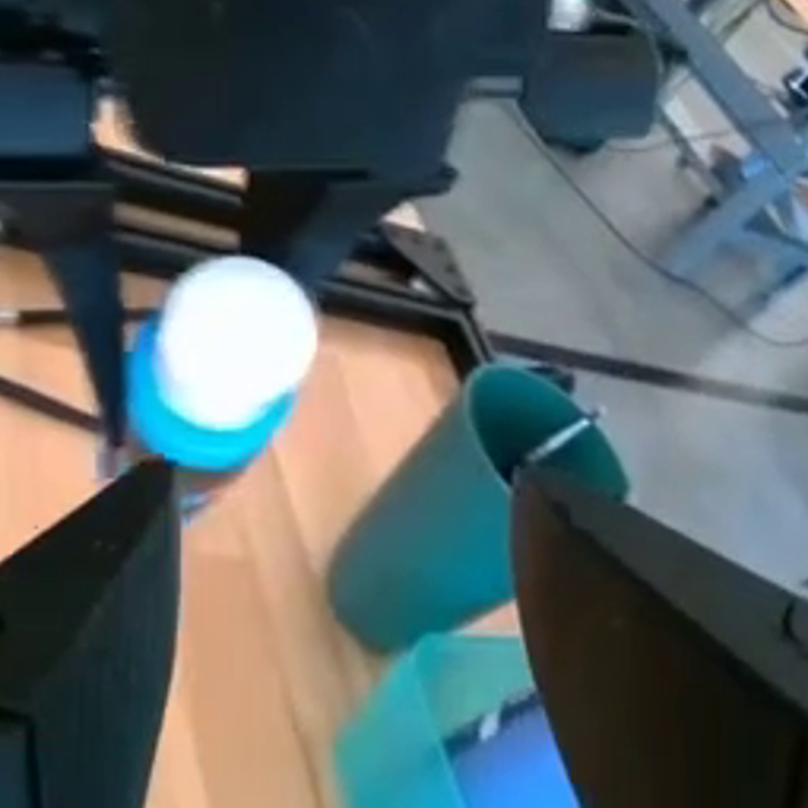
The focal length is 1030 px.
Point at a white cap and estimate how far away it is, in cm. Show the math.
Location: (236, 353)
Endpoints: (166, 403), (289, 280)
Apparent size = sqrt((289 - 166)**2 + (403 - 280)**2) = 174 px
Real size ~ 3.1 cm
Depth = focal length * real size / apparent size = 1030 * 3.1 / 174 = 18.4 cm
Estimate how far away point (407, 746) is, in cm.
36.4
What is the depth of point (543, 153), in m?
3.404
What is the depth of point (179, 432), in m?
0.193
